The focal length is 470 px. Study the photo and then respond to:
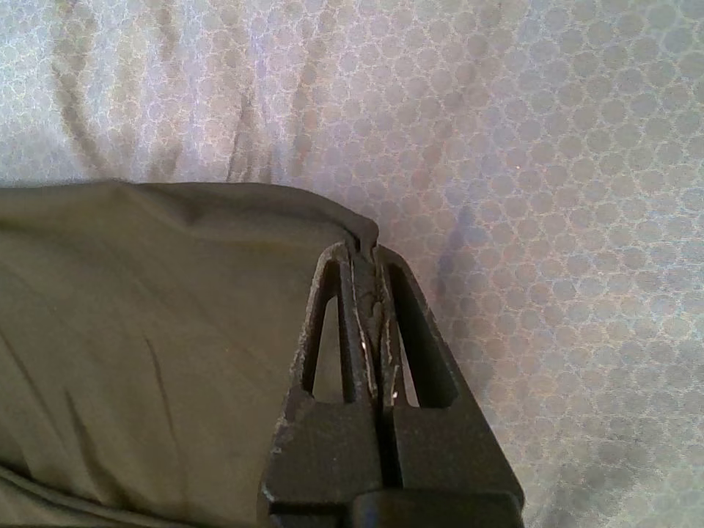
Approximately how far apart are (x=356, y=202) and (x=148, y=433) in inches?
5.59

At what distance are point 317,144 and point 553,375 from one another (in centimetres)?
12.4

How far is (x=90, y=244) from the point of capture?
7.96 inches

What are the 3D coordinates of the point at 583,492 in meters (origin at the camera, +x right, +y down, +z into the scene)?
(0.084, 0.083, 0.177)

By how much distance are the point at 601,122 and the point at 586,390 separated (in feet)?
0.30

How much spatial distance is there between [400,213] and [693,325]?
10.4 cm

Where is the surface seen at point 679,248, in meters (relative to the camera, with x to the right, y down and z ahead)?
(0.106, -0.005, 0.161)

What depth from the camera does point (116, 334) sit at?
0.670 ft

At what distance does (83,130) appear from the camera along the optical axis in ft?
0.71

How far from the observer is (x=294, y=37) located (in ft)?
0.60

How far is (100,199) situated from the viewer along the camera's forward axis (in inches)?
7.81

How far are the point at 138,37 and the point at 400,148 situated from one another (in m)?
0.13

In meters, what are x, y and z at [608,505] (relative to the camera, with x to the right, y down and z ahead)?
(0.092, 0.087, 0.175)

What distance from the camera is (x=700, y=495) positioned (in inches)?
6.54

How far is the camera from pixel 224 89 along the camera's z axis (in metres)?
0.20

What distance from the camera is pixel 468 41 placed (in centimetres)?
16.9

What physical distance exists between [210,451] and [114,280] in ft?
0.28

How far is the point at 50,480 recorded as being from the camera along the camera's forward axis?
0.773 feet
